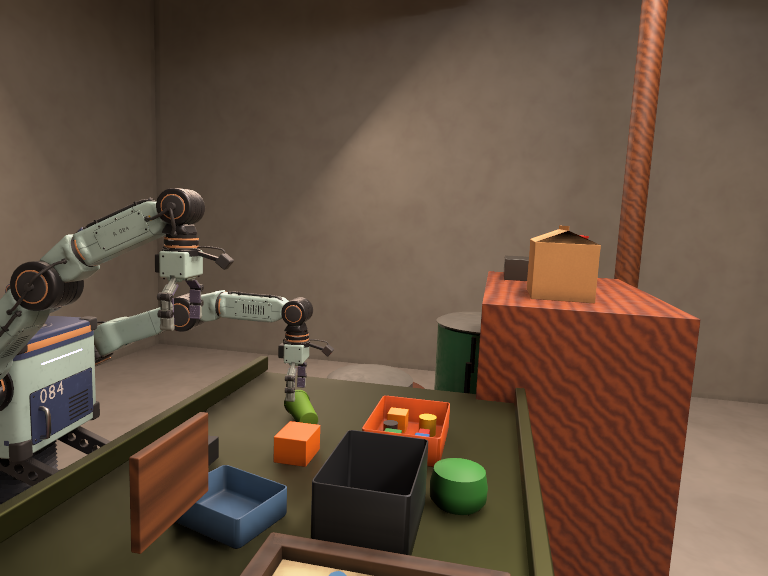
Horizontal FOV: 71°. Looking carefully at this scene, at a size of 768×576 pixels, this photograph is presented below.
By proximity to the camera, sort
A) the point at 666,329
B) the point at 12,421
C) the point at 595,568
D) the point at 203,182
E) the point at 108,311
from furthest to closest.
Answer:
the point at 203,182 → the point at 108,311 → the point at 595,568 → the point at 666,329 → the point at 12,421

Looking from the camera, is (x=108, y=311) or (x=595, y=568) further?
(x=108, y=311)

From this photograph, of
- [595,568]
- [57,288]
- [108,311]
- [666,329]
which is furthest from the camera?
[108,311]

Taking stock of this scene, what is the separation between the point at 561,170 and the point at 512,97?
68.5 centimetres

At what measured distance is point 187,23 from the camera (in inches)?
183.22

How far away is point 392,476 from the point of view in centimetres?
104.5

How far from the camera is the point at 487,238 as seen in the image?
435.0 centimetres

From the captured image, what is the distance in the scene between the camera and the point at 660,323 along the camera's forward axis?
59.65 inches

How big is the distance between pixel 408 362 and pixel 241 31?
10.381 feet

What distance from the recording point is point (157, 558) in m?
0.84

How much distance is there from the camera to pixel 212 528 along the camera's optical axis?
0.89 meters

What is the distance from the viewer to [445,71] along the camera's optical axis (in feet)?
13.97

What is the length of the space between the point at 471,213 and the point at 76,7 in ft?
10.79

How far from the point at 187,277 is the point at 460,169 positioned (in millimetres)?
3588

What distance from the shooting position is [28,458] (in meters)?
1.22

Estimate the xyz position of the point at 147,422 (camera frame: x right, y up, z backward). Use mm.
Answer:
(-549, -312, -1245)

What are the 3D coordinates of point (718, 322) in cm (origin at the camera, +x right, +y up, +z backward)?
(254.0, -26.2, -407.1)

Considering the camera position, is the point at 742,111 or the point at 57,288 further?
the point at 742,111

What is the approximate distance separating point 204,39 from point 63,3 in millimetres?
1135

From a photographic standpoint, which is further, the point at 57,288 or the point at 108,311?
the point at 108,311

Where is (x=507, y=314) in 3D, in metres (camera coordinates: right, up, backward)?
(0.369, -0.079, -1.601)

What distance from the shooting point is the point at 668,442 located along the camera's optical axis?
1.55 meters

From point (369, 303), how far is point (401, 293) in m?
0.30
